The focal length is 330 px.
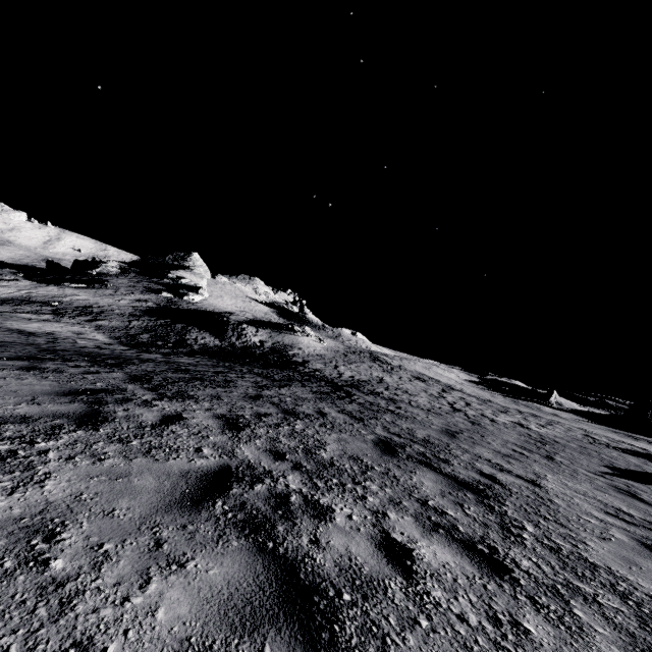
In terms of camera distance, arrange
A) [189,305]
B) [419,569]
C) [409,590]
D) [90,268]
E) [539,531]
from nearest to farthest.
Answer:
[409,590] < [419,569] < [539,531] < [189,305] < [90,268]

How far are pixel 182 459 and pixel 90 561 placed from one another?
6.12ft

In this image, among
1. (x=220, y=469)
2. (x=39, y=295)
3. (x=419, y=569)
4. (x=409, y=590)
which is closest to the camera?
(x=409, y=590)

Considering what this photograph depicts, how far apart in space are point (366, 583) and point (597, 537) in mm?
4012

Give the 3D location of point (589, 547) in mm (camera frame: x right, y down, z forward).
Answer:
(3241, 2727, 4012)

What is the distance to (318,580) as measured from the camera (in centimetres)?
233

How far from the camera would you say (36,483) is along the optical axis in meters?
2.78

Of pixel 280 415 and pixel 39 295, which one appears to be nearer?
pixel 280 415

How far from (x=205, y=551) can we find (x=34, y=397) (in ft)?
14.9

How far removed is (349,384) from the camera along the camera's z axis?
736 inches

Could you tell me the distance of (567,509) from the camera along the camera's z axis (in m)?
5.25

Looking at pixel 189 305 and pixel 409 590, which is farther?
pixel 189 305

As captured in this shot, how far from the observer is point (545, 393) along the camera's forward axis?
51938mm

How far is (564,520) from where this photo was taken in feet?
15.6

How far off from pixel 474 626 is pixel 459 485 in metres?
3.31

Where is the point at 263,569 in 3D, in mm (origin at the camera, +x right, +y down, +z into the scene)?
(-446, 1738, 2322)

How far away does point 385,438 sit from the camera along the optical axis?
291 inches

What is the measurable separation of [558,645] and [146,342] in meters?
28.1

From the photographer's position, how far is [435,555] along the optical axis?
10.0 feet

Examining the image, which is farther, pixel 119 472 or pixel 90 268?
pixel 90 268

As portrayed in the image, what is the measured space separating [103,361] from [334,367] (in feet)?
65.8

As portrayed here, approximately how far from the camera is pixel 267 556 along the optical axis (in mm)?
2477

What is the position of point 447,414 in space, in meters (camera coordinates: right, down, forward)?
(5.38, 3.90, 14.41)
